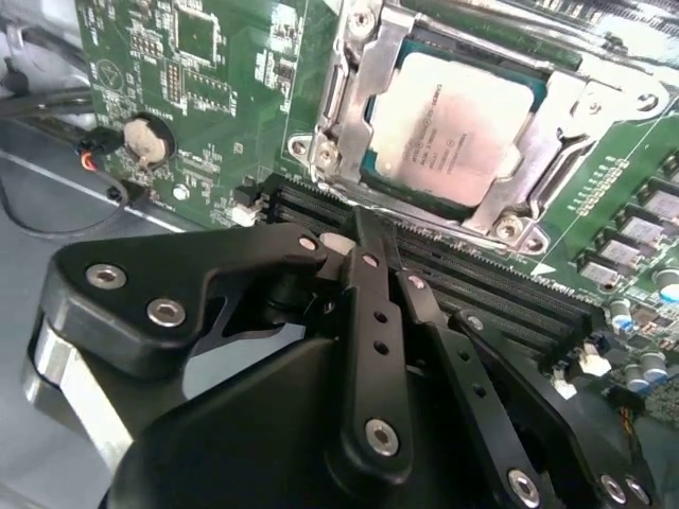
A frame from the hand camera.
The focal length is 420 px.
**Question:** Estimate the distance between the camera and the spot at pixel (435, 257).
Options: 0.307 metres | 0.171 metres | 0.095 metres
**Answer:** 0.171 metres

**Question:** What's the distance to the spot at pixel (571, 115) from the camera position?
Options: 0.055 metres | 0.119 metres | 0.012 metres | 0.025 metres
**Answer:** 0.119 metres

**Question:** Determine the distance from the spot at pixel (224, 116) to the spot at pixel (77, 353).
Options: 0.232 metres | 0.455 metres | 0.118 metres | 0.060 metres
**Answer:** 0.118 metres

**Question:** i need the depth for the spot at pixel (77, 353)
Options: 0.070 metres | 0.032 metres
**Answer:** 0.070 metres

**Question:** Tell me how far into the scene the spot at pixel (651, 213) sits, measured from the camera.
Options: 0.080 metres | 0.049 metres | 0.131 metres
**Answer:** 0.131 metres

**Question:** 0.12 metres — is the spot at pixel (196, 452) closer than that to the camera?
Options: No | Yes
**Answer:** Yes

